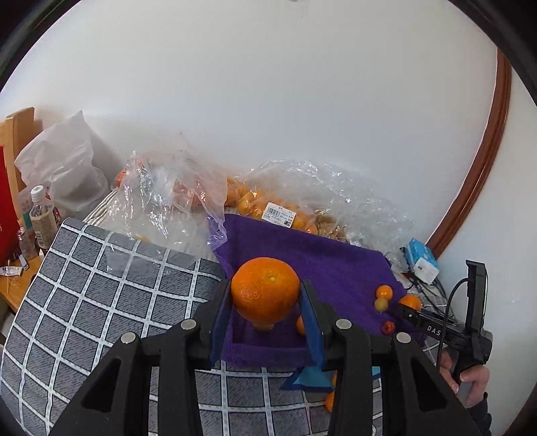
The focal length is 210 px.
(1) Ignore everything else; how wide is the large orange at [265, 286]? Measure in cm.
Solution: The large orange at [265, 286] has a width of 3.8 centimetres.
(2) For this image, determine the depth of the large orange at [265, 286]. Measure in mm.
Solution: Relative to the camera, the large orange at [265, 286] sits at a depth of 102 millimetres.
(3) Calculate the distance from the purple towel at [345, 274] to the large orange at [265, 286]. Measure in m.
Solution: The estimated distance from the large orange at [265, 286] to the purple towel at [345, 274] is 0.290 metres.
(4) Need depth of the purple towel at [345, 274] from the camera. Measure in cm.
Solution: Measured from the camera, the purple towel at [345, 274] is 34.9 centimetres away.
